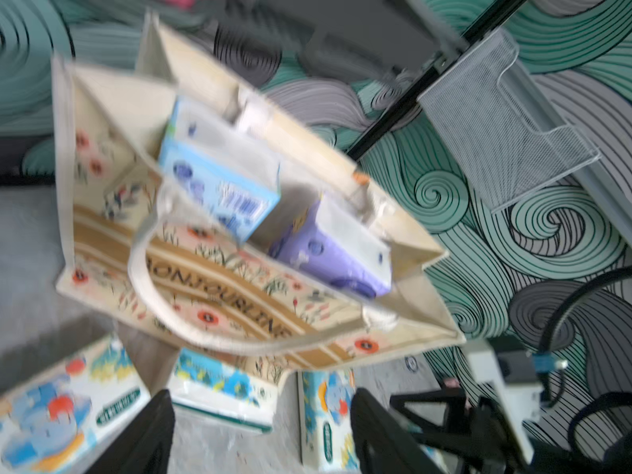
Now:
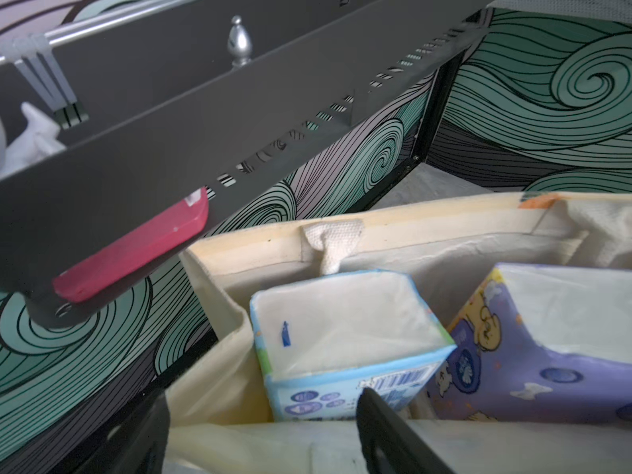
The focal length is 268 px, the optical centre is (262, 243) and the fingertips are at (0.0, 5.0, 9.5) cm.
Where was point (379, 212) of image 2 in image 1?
[285, 115]
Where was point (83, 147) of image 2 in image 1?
out of view
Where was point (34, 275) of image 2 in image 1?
out of view
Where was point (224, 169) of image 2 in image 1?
out of view
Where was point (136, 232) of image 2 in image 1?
out of view
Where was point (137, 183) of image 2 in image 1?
out of view
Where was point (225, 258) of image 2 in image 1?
[177, 61]
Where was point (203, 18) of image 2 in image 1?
out of view
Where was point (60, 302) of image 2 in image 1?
out of view
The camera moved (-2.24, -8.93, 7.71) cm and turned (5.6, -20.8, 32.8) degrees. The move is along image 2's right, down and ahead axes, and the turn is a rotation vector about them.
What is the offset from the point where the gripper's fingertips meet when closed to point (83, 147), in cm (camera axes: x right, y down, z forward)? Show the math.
Same point in image 1: out of view, so can't triangulate
Depth by eye ≈ 8.1 cm
Right of the camera ≈ -5.4 cm
Down from the camera ≈ -2.7 cm
From the fingertips = (right, down, depth) − fingertips = (-5.4, -2.7, 8.1) − (0.0, 5.0, 9.5) = (-5.4, -7.7, -1.4) cm
Between the fingers? no
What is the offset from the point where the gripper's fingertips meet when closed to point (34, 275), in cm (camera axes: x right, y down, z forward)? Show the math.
Same point in image 1: out of view, so can't triangulate
Depth by eye ≈ 9.1 cm
Right of the camera = (x − centre x) × depth ÷ focal length = (34 − 262) × 9.1 ÷ 268 = -7.7 cm
Down from the camera = (y − centre y) × depth ÷ focal length = (275 − 243) × 9.1 ÷ 268 = 1.1 cm
From the fingertips = (right, down, depth) − fingertips = (-7.7, 1.1, 9.1) − (0.0, 5.0, 9.5) = (-7.7, -3.9, -0.4) cm
Between the fingers? no
